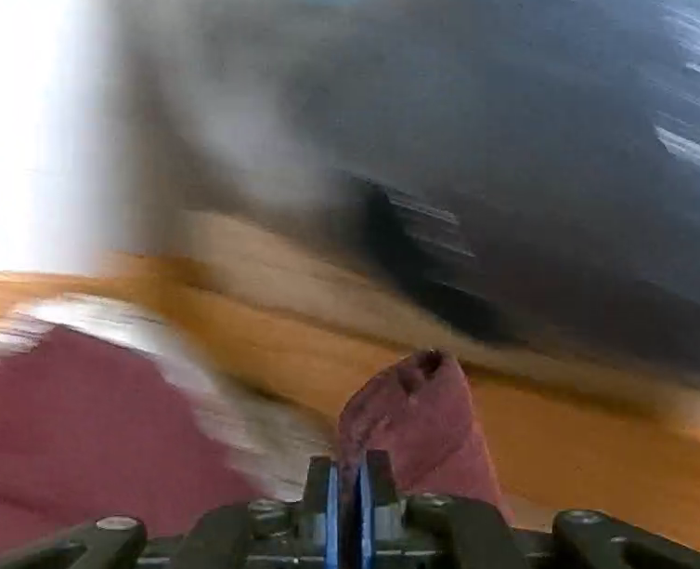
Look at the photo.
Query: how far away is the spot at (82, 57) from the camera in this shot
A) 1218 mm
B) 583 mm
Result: B) 583 mm
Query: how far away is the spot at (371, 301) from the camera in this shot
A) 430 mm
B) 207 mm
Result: A) 430 mm
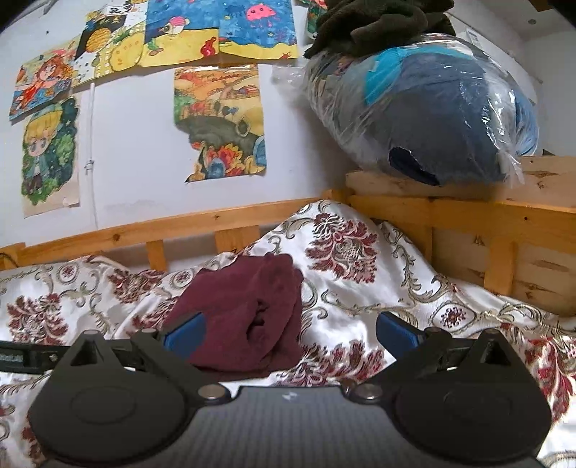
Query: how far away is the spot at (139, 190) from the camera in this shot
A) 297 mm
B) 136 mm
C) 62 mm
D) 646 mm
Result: D) 646 mm
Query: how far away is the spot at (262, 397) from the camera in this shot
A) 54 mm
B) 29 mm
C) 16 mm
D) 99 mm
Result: A) 54 mm
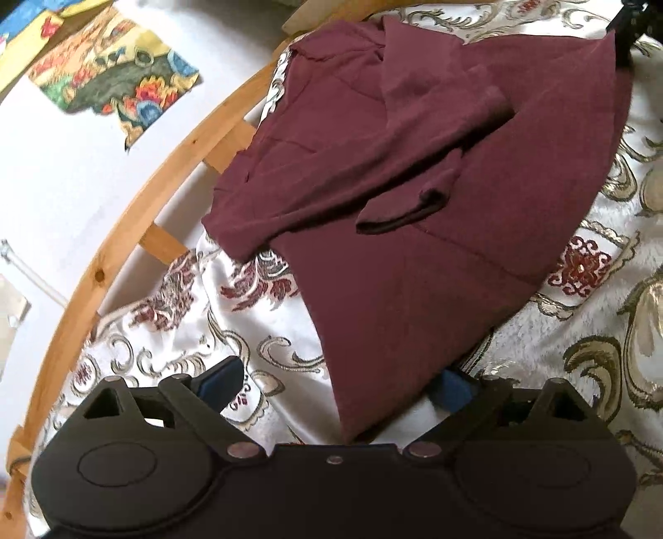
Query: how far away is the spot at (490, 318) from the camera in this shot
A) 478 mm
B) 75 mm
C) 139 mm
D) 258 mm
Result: C) 139 mm
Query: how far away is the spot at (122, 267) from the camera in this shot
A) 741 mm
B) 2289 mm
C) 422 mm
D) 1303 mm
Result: C) 422 mm
